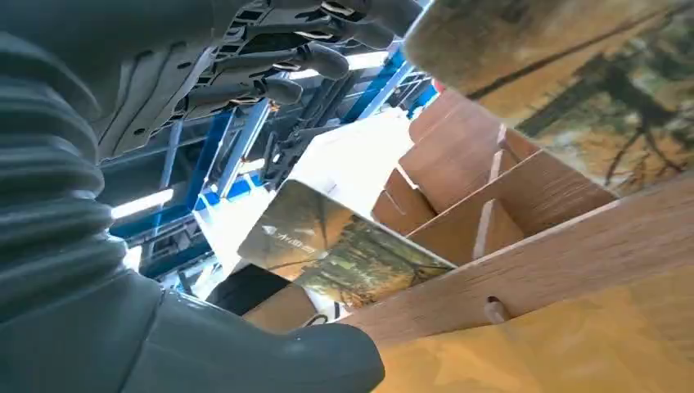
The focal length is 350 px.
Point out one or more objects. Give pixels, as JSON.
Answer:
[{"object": "box", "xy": [524, 262]}, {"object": "card", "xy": [335, 250]}]

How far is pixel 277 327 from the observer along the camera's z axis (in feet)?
3.111
